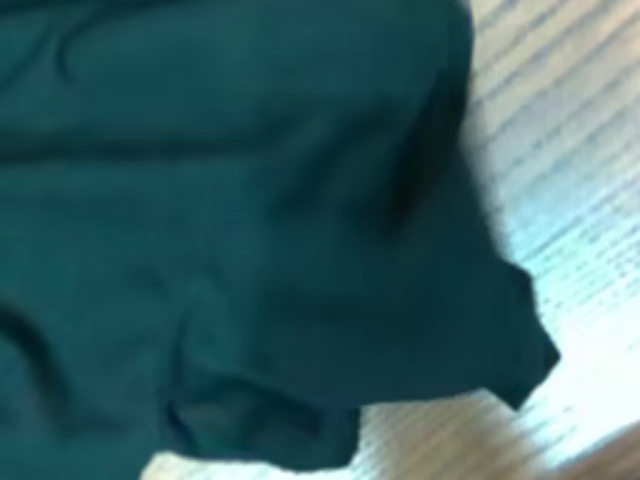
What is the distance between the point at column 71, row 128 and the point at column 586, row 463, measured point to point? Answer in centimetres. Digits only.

22.3

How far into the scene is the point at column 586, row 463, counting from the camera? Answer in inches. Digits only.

12.3

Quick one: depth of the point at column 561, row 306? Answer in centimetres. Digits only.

29.4

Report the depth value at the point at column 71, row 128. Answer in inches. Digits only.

10.7

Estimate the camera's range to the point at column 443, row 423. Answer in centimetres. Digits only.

30.8

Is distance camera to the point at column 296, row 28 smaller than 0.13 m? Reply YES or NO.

NO

